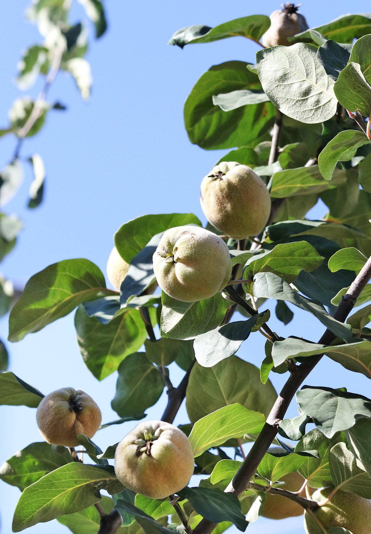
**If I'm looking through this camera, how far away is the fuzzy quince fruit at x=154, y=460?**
72.2cm.

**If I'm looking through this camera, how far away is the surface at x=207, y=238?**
75.4cm.

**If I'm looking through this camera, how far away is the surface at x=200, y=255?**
74.4cm.

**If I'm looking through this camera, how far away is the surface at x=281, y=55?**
84.0cm.

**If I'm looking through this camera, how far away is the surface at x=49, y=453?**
94.9cm.

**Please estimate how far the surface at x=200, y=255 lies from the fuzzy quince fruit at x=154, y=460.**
19.4cm.

